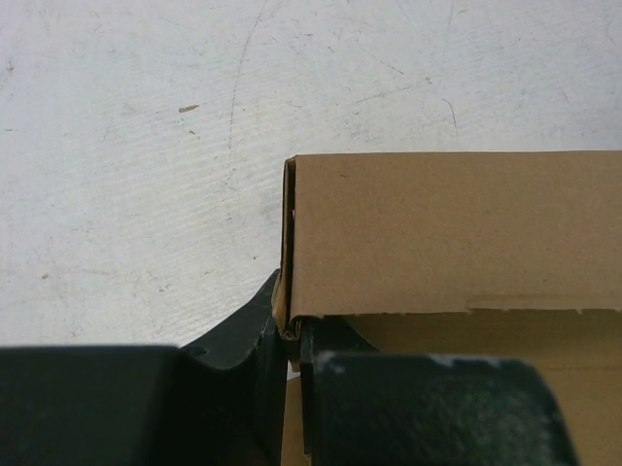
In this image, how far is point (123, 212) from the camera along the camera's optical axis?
21.2 cm

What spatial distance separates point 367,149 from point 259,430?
180 mm

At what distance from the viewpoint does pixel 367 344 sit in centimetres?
8.1

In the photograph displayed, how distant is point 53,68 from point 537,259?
0.947ft

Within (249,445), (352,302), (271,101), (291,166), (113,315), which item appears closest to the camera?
(249,445)

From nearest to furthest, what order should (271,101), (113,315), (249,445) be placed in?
1. (249,445)
2. (113,315)
3. (271,101)

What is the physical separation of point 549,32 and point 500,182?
7.83 inches

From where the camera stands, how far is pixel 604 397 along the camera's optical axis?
0.172 metres

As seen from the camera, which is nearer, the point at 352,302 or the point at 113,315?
the point at 352,302

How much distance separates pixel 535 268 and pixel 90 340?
0.652 feet

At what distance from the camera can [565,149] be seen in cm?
21.4

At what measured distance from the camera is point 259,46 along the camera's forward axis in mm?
242

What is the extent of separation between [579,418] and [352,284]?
0.503ft

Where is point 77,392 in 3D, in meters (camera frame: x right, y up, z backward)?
(-0.019, -0.013, -0.031)

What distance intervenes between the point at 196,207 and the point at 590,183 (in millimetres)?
176

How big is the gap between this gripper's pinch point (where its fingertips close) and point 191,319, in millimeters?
74

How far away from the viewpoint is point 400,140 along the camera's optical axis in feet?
0.718

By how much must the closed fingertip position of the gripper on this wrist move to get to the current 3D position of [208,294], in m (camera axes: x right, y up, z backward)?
(-0.047, -0.012, -0.048)

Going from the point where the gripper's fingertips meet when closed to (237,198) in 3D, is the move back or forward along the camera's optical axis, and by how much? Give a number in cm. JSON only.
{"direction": "forward", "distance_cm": 6.2}

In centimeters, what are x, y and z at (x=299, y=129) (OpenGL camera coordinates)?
(-0.5, 6.3, -22.3)

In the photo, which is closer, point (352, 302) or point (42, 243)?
point (352, 302)

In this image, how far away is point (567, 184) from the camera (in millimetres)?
105

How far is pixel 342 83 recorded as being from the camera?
231mm

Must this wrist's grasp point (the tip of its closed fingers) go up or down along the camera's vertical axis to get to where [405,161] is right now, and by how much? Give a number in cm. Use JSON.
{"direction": "up", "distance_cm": 3.9}

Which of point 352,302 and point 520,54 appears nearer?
point 352,302

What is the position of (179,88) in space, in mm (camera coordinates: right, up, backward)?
(-80, 92, -234)

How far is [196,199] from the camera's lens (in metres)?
0.212
